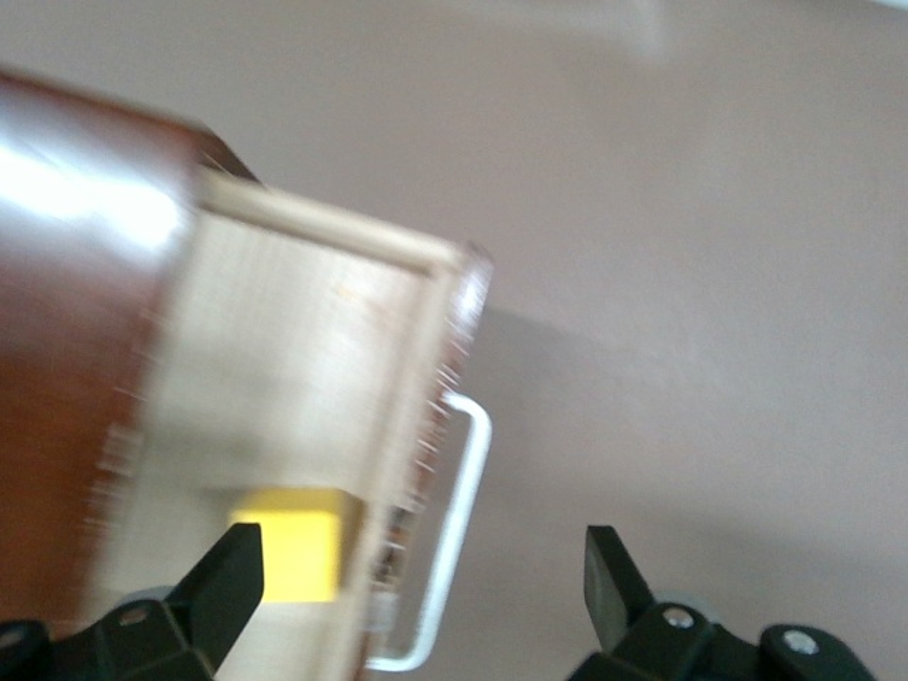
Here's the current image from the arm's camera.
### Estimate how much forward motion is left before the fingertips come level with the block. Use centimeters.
11.6cm

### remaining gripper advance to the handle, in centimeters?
29.4cm

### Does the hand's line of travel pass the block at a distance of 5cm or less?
No

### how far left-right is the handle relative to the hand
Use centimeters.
1.3cm to the right

